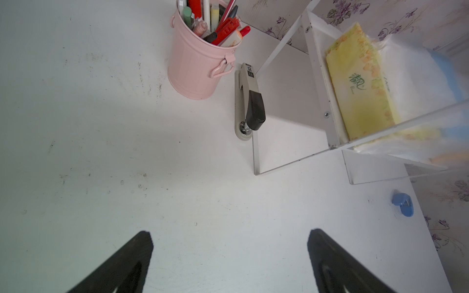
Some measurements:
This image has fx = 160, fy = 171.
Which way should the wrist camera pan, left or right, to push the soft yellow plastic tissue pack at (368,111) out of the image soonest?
left
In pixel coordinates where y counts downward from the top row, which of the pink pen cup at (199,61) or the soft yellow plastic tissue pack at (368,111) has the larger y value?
the soft yellow plastic tissue pack
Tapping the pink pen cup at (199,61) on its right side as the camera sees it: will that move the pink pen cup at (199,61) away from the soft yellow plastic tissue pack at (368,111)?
yes
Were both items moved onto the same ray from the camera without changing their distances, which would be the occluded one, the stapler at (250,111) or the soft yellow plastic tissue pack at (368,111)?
the stapler
